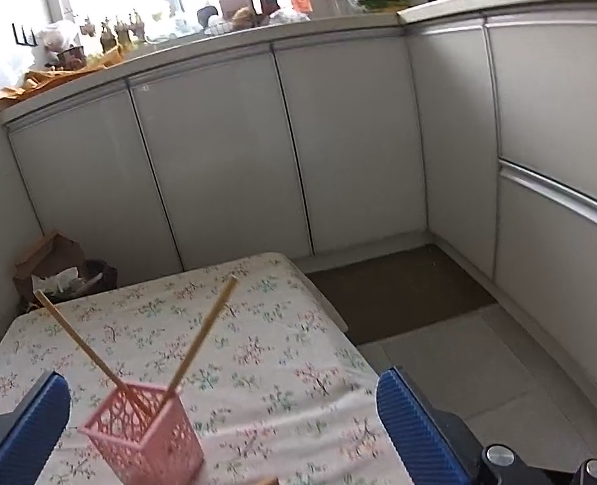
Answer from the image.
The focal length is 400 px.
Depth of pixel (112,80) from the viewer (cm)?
around 91.8 cm

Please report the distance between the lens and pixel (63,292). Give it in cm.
around 78.8 cm

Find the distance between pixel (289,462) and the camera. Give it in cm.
around 34.8 cm

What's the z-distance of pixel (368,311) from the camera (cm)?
around 107.9 cm

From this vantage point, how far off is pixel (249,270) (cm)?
around 71.1 cm

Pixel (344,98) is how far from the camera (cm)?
around 107.2 cm

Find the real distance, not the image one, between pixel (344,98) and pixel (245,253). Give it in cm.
around 54.6 cm

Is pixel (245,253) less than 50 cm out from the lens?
no

